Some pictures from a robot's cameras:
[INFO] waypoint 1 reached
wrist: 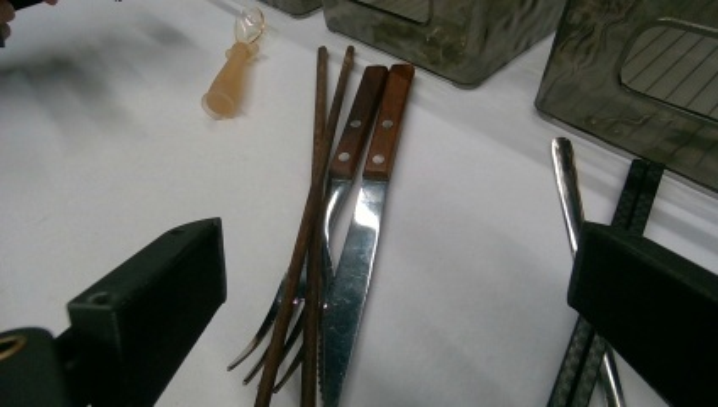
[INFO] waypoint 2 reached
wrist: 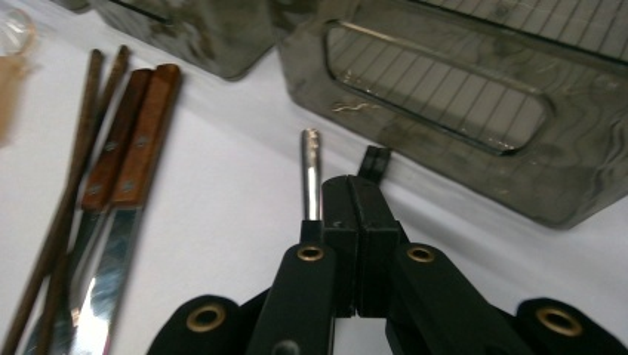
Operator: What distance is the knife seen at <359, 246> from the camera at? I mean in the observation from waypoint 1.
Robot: About 16.3 centimeters.
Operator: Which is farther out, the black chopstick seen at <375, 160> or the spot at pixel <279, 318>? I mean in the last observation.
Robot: The black chopstick seen at <375, 160>.
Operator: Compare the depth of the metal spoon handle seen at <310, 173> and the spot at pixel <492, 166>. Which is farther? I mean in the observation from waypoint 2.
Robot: The metal spoon handle seen at <310, 173>.
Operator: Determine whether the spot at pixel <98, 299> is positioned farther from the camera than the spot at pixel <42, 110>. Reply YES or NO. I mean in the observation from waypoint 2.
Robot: NO.
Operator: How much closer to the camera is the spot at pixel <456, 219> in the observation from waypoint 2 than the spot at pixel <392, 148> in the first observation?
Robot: 5.1 centimeters.
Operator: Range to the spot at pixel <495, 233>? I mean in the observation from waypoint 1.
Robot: About 16.2 centimeters.
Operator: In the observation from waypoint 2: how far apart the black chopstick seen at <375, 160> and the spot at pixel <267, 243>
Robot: About 6.4 centimeters.
